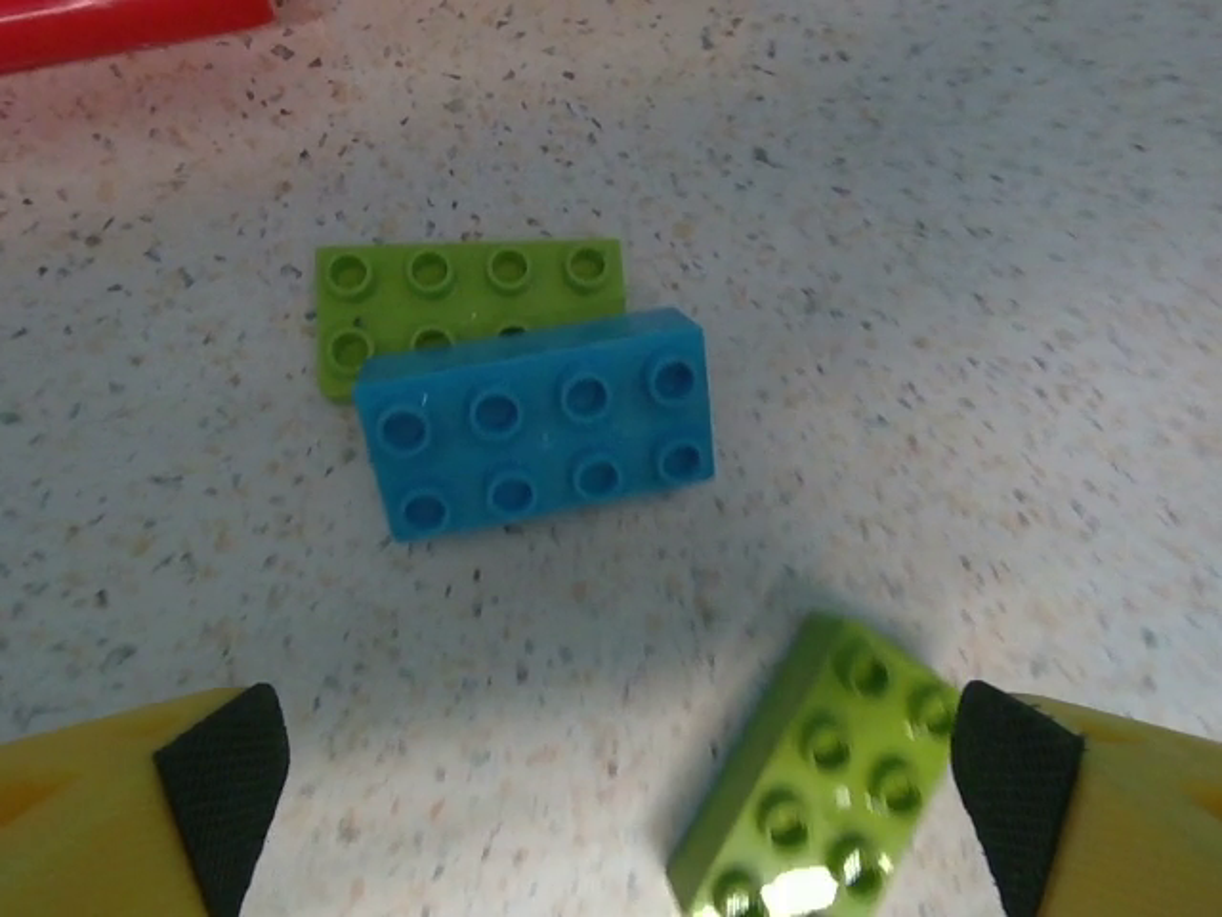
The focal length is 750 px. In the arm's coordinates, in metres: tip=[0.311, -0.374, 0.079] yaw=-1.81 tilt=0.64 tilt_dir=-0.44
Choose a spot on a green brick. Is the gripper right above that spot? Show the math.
Green brick: at (808, 816)
Where the gripper would land: (578, 667)
Gap right in the picture ≈ 0.041 m
Gap up in the picture ≈ -0.024 m
Picture right, in the arm's axes = (cos(yaw), sin(yaw)) = (cos(-1.81), sin(-1.81)) = (-0.237, -0.972)
Picture up, in the arm's axes = (-sin(yaw), cos(yaw)) = (0.972, -0.237)
Move = gap right × picture right + gap up × picture up = 0.041 × (-0.237, -0.972) + (-0.024) × (0.972, -0.237) = (-0.033, -0.034) m
Target = tip + move = (0.311, -0.374) + (-0.033, -0.034) = (0.278, -0.408) m
Length of the move = √((-0.033)² + (-0.034)²) = 0.047 m
Lined up (within 0.02 m)? 0.047 ≥ 0.02, so no
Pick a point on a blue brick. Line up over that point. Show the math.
Blue brick: at (493, 430)
Where the gripper would land: (578, 667)
Gap right in the picture ≈ -0.018 m
Gap up in the picture ≈ 0.045 m
Picture right, in the arm's axes = (cos(yaw), sin(yaw)) = (cos(-1.81), sin(-1.81)) = (-0.237, -0.972)
Picture up, in the arm's axes = (-sin(yaw), cos(yaw)) = (0.972, -0.237)
Move = gap right × picture right + gap up × picture up = -0.018 × (-0.237, -0.972) + 0.045 × (0.972, -0.237) = (0.048, 0.007) m
Target = tip + move = (0.311, -0.374) + (0.048, 0.007) = (0.359, -0.367) m
Length of the move = √(0.048² + 0.007²) = 0.049 m
Lined up to begin with (within 0.02 m)? 0.049 ≥ 0.02, so no
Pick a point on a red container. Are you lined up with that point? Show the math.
Red container: at (44, 33)
Where the gripper would land: (578, 667)
Gap right in the picture ≈ -0.100 m
Gap up in the picture ≈ 0.115 m
Picture right, in the arm's axes = (cos(yaw), sin(yaw)) = (cos(-1.81), sin(-1.81)) = (-0.237, -0.972)
Picture up, in the arm's axes = (-sin(yaw), cos(yaw)) = (0.972, -0.237)
Move = gap right × picture right + gap up × picture up = -0.100 × (-0.237, -0.972) + 0.115 × (0.972, -0.237) = (0.135, 0.070) m
Target = tip + move = (0.311, -0.374) + (0.135, 0.070) = (0.446, -0.304) m
Length of the move = √(0.135² + 0.070²) = 0.152 m
Lined up (within 0.02 m)? 0.152 ≥ 0.02, so no
